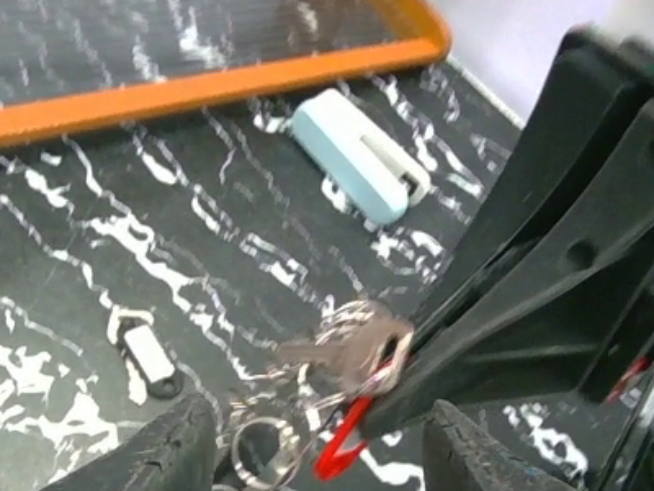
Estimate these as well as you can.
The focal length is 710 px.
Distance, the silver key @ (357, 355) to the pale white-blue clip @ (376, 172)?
~306 mm
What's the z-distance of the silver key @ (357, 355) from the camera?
~207 mm
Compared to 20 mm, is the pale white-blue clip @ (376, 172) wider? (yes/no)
yes
